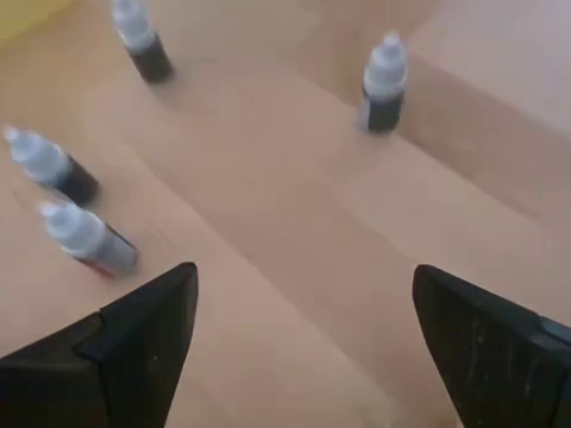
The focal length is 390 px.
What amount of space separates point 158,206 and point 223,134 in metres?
0.05

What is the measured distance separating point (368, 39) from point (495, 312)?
0.602 feet

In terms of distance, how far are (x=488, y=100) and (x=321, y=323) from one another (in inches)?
5.27

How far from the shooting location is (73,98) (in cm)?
22.4

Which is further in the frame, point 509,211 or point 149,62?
point 149,62

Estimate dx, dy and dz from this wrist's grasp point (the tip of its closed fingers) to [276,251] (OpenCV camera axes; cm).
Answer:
(-1.1, -0.2, 5.7)

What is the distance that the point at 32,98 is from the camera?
229 millimetres

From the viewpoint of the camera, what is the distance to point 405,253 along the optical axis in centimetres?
15.9

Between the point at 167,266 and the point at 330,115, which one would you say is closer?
the point at 167,266

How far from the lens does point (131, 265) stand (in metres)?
0.17

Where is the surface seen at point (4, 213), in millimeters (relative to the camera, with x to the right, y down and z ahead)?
(-145, 0, 193)

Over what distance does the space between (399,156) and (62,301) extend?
16.5 centimetres

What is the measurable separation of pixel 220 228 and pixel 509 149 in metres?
0.14

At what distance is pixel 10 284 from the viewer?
0.17m

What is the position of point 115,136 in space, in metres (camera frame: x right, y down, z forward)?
(-0.092, -0.043, 0.207)

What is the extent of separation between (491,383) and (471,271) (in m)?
0.09

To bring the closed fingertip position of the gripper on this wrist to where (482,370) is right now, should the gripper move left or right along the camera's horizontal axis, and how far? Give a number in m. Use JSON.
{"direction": "right", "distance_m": 0.031}

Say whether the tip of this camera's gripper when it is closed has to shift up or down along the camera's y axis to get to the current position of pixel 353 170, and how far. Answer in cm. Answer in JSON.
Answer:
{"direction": "up", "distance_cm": 3.8}

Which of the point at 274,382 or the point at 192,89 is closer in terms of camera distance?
the point at 274,382

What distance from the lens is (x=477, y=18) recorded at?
0.698ft

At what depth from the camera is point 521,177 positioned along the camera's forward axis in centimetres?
16.8

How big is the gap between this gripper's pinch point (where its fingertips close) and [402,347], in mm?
59

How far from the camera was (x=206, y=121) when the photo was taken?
20.3 centimetres

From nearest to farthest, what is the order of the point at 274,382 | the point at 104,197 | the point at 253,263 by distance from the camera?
1. the point at 274,382
2. the point at 253,263
3. the point at 104,197

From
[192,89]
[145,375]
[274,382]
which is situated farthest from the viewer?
[192,89]

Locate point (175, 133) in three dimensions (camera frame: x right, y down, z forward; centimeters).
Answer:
(-5.8, -4.3, 20.3)

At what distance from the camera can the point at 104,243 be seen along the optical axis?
0.15 m
